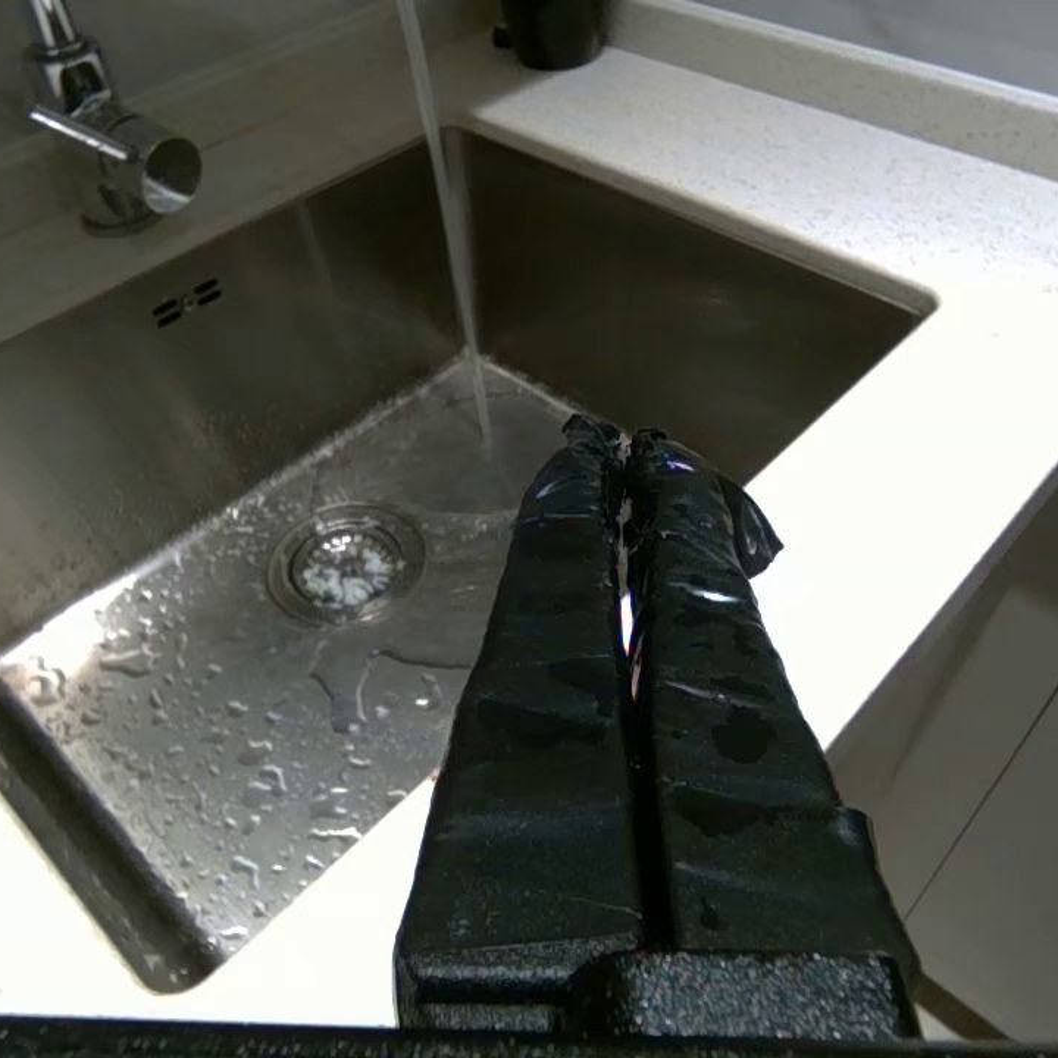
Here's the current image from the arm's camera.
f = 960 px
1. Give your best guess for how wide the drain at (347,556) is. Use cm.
11.2cm
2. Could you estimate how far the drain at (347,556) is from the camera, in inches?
27.7in
